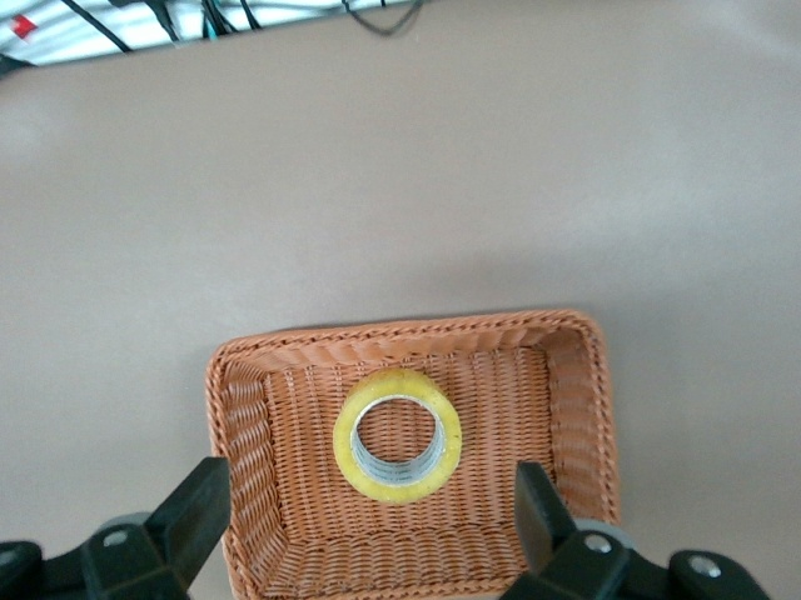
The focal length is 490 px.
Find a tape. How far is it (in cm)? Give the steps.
Location: (404, 481)
Endpoints: (397, 369), (397, 503)
Size in the image = 503 - 369 = 134 px
Physical size ≈ 11.7 cm
Depth = focal length * physical size / size in the image = 490 * 11.7 / 134 = 42.8 cm
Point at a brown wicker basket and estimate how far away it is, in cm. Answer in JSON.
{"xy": [523, 378], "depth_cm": 47.2}
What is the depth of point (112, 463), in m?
0.465
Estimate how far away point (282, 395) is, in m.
0.465
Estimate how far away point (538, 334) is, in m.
0.441
